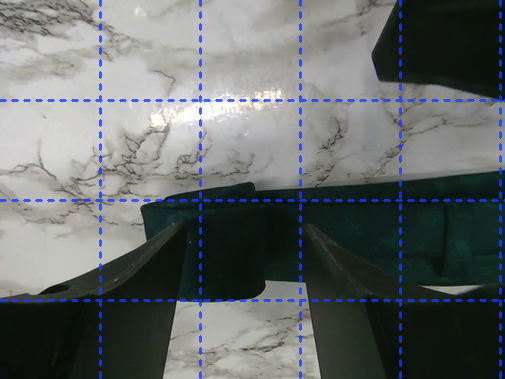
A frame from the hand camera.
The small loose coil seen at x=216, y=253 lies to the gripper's left.
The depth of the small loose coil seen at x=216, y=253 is 15.5 centimeters.
